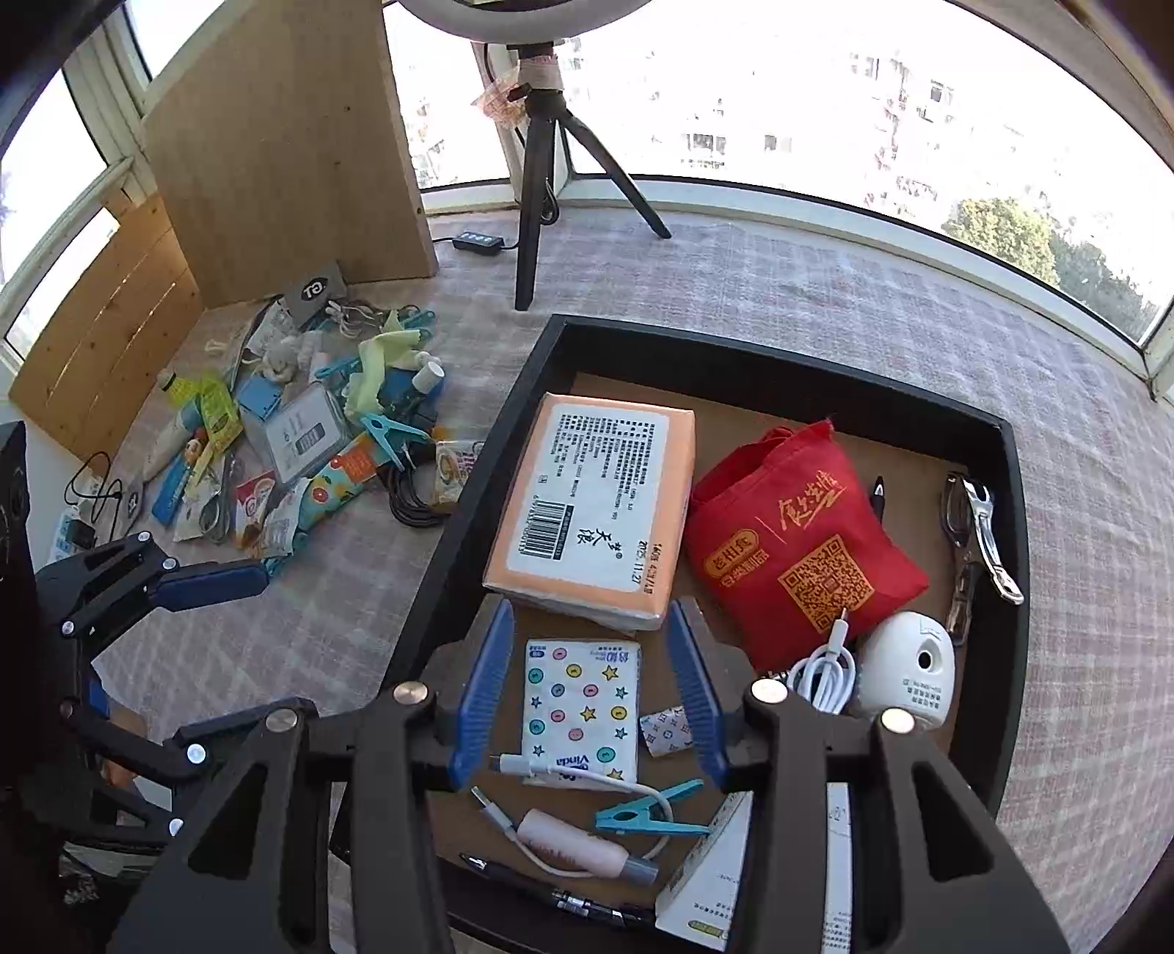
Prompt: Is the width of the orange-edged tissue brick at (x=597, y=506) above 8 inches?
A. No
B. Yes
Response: A. No

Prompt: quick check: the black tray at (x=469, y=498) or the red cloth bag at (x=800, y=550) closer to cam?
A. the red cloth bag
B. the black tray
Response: A. the red cloth bag

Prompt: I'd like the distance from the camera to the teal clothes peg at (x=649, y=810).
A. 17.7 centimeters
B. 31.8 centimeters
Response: A. 17.7 centimeters

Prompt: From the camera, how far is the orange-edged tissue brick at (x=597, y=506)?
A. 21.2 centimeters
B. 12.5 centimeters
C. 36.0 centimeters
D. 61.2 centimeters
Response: A. 21.2 centimeters

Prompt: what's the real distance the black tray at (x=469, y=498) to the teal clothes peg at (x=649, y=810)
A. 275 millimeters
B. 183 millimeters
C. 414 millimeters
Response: B. 183 millimeters

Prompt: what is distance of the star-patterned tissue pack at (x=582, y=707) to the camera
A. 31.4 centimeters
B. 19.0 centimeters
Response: B. 19.0 centimeters

